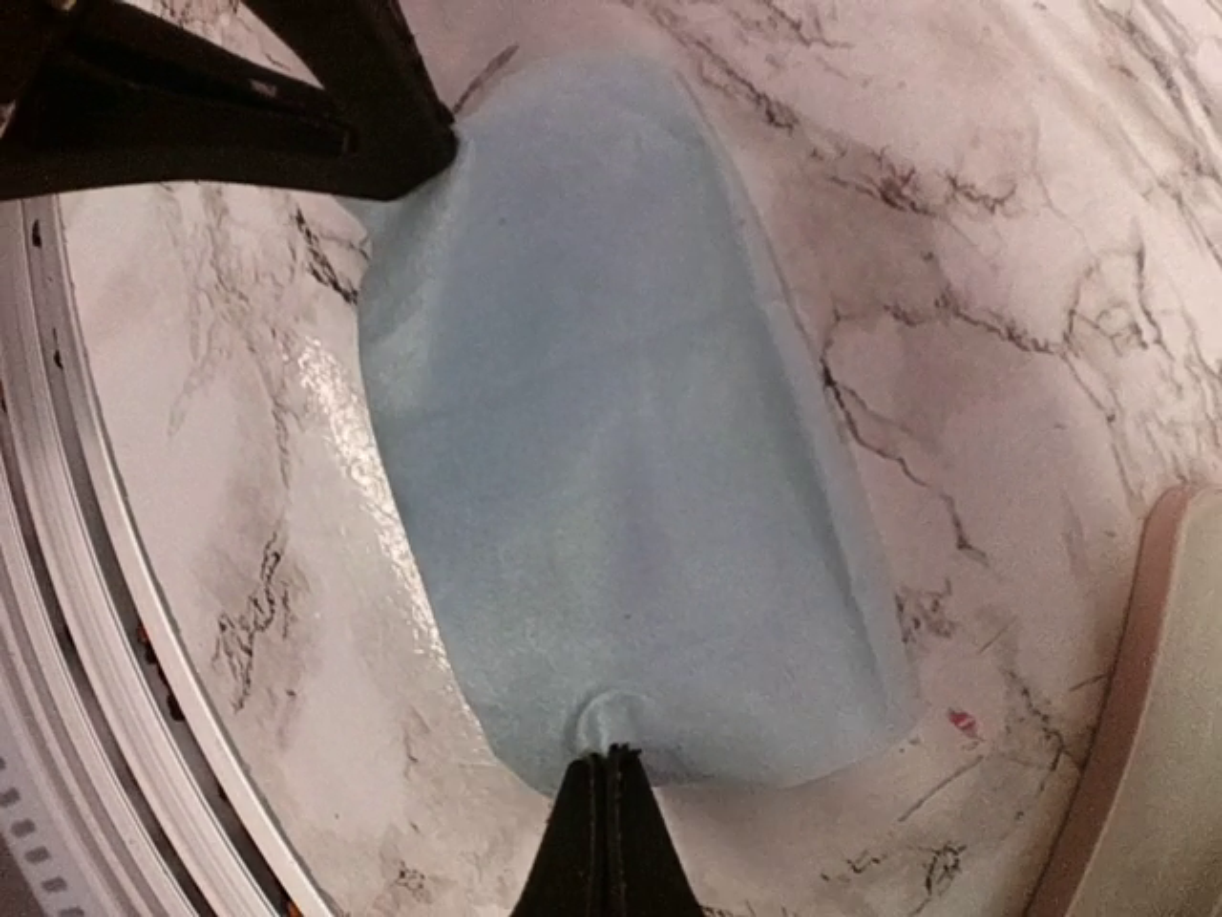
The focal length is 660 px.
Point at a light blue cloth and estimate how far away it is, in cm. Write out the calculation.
Pixel: (617, 459)
Opposite edges: (401, 515), (815, 374)
Size in pixels = √((815 - 401)² + (515 - 374)²) = 437 px
Real size ≈ 8.5 cm
Distance from the camera = focal length × real size / size in pixels = 660 × 8.5 / 437 = 12.8 cm
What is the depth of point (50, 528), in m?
0.14
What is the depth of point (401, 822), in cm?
12.2
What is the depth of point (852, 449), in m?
0.12
